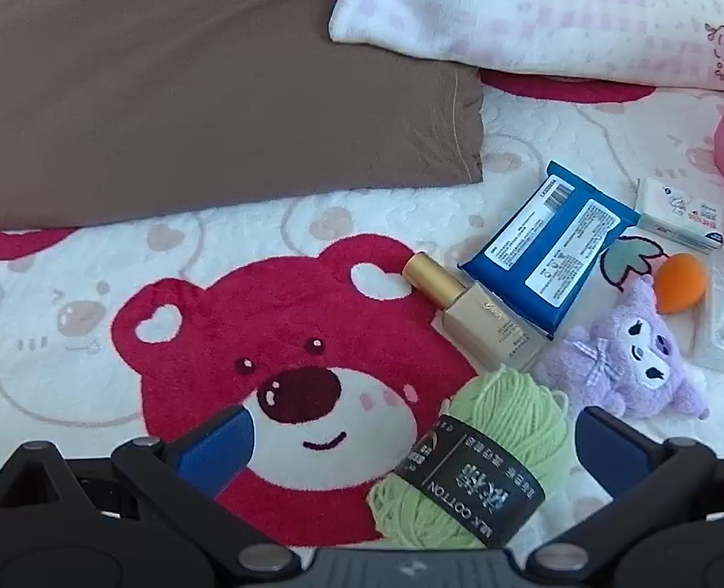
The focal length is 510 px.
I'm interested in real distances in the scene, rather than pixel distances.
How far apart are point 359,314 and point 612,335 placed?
17.2 cm

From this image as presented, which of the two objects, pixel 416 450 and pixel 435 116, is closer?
pixel 416 450

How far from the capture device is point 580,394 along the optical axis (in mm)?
282

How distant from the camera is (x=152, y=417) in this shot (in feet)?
1.080

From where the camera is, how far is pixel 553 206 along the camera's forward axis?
36.1 centimetres

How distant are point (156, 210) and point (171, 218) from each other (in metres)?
0.016

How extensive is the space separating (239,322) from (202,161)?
132 mm

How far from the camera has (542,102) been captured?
0.435m

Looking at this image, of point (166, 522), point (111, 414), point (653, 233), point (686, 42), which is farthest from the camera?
point (686, 42)

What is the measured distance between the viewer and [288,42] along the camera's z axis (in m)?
0.346

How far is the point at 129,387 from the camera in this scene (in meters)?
0.341

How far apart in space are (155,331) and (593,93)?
17.75 inches

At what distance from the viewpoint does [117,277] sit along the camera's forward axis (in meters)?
0.386

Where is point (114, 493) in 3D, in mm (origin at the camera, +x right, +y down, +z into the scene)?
(-50, 40, 87)

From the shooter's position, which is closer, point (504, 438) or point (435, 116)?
point (504, 438)

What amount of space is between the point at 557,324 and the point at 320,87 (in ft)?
0.807

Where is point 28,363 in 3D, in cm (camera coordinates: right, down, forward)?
(-28.2, 5.8, 35.6)

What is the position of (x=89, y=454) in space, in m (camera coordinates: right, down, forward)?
(-0.201, 0.115, 0.318)

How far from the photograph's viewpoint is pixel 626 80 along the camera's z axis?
423 millimetres

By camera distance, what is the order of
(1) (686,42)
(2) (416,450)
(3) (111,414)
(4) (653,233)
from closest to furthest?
(2) (416,450)
(3) (111,414)
(4) (653,233)
(1) (686,42)

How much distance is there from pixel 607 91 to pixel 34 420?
600mm

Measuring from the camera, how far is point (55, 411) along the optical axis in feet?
1.101

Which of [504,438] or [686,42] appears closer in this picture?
[504,438]
